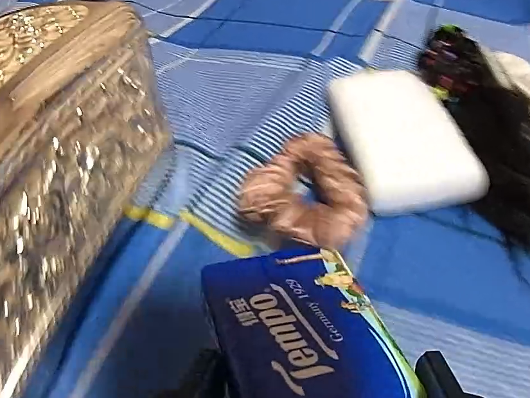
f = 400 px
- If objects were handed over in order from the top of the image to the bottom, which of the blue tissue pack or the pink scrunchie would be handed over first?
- the pink scrunchie
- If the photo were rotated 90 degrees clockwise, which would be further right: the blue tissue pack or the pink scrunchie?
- the pink scrunchie
